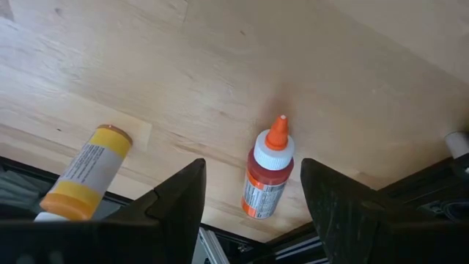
> With respect to the gripper, is the orange-capped food coloring bottle at <271, 153> located on the left or on the right?
right
> How far forward must the end effector still travel before its fingertips draw even with the orange-capped food coloring bottle at <271, 153>?
4.5 cm
